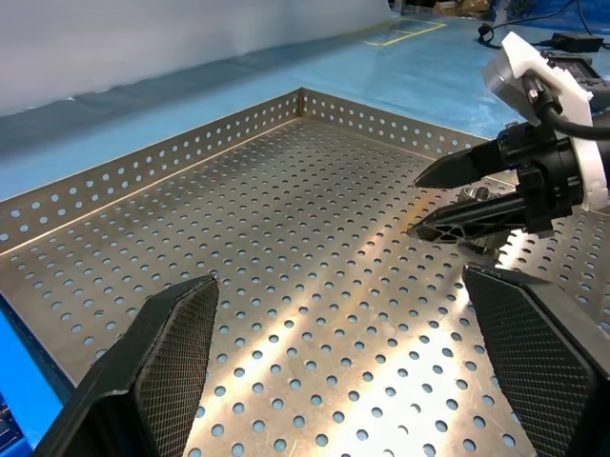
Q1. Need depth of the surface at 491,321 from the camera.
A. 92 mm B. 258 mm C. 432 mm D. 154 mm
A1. A. 92 mm

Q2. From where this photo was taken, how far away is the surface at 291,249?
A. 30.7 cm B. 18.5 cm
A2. A. 30.7 cm

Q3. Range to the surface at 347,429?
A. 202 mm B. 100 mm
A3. A. 202 mm

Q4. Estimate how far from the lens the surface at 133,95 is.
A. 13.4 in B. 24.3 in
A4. B. 24.3 in

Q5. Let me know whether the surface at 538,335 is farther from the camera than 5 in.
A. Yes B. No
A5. B. No

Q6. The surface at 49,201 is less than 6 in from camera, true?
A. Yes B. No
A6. B. No

